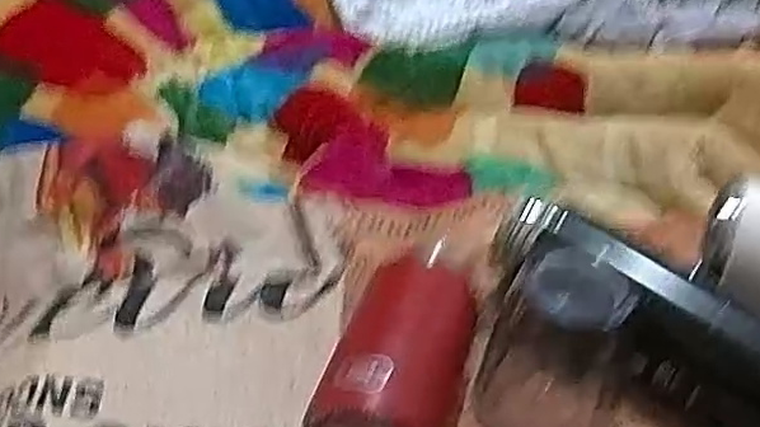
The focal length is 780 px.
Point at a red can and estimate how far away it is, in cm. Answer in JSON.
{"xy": [379, 420], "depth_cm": 30.7}
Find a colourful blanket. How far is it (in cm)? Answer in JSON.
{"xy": [54, 29], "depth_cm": 73.6}
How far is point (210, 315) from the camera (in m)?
0.432
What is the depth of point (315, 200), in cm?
65.4
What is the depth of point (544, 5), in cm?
93.7
